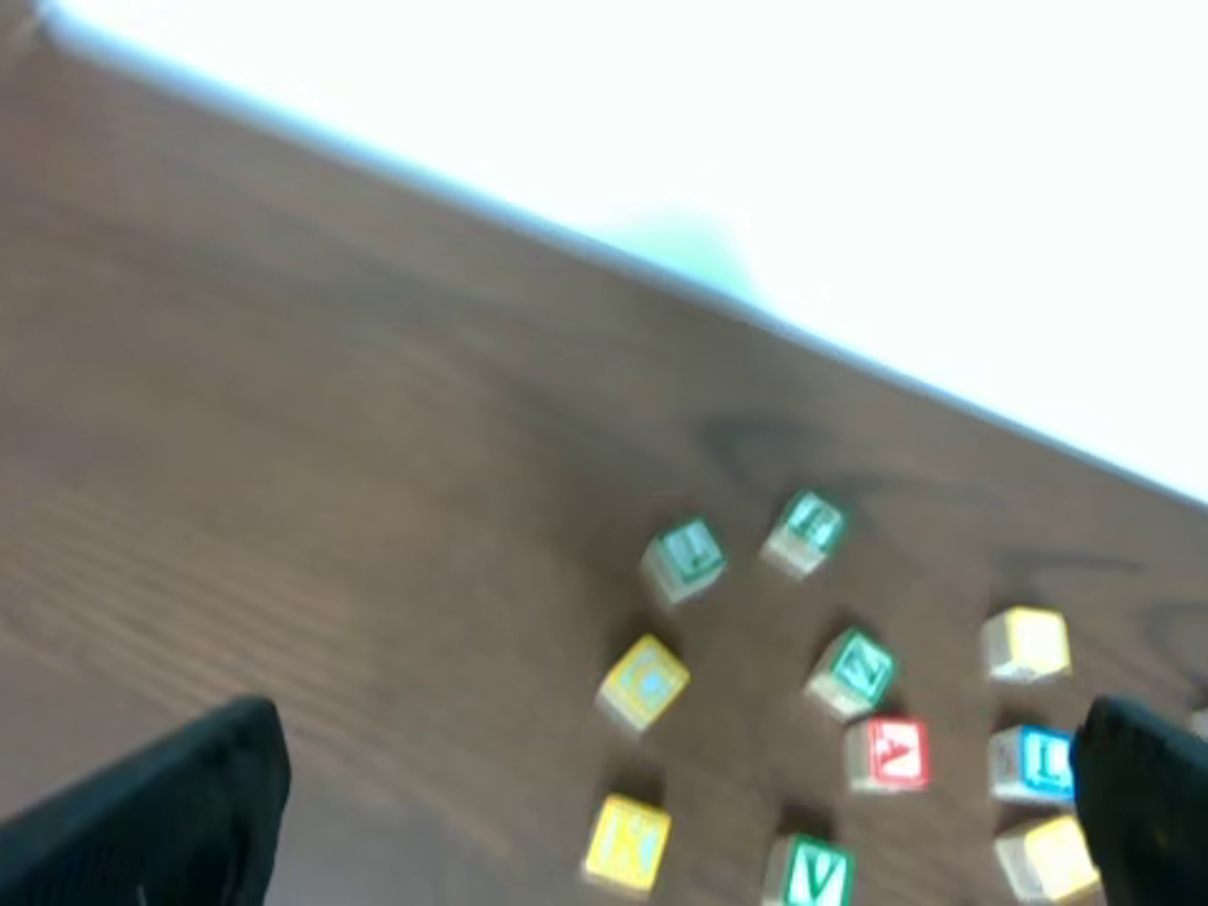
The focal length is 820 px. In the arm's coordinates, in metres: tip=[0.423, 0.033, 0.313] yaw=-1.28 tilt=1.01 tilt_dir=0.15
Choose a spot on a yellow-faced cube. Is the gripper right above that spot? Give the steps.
Yellow-faced cube: pixel (648, 678)
Going straight down, the gripper lands at: (514, 885)
Offset right in the image ≈ 0.052 m
Offset up in the image ≈ 0.088 m
Image right, in the arm's axes = (cos(yaw), sin(yaw)) = (cos(-1.28), sin(-1.28)) = (0.287, -0.958)
Image up, in the arm's axes = (-sin(yaw), cos(yaw)) = (0.958, 0.287)
Move = offset right × image right + offset up × image up = 0.052 × (0.287, -0.958) + 0.088 × (0.958, 0.287) = (0.099, -0.025) m
Target = tip + move = (0.423, 0.033) + (0.099, -0.025) = (0.522, 0.008) m
Distance to move = √(0.099² + (-0.025)²) = 0.102 m
Lined up (within 0.02 m)? 0.102 ≥ 0.02, so no
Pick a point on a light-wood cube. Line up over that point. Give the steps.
Light-wood cube: pixel (1028, 637)
Going straight down, the gripper lands at: (514, 885)
Offset right in the image ≈ 0.261 m
Offset up in the image ≈ 0.122 m
Image right, in the arm's axes = (cos(yaw), sin(yaw)) = (cos(-1.28), sin(-1.28)) = (0.287, -0.958)
Image up, in the arm's axes = (-sin(yaw), cos(yaw)) = (0.958, 0.287)
Move = offset right × image right + offset up × image up = 0.261 × (0.287, -0.958) + 0.122 × (0.958, 0.287) = (0.192, -0.215) m
Target = tip + move = (0.423, 0.033) + (0.192, -0.215) = (0.615, -0.182) m
Distance to move = √(0.192² + (-0.215)²) = 0.288 m
Lined up to begin with (within 0.02 m)? 0.288 ≥ 0.02, so no
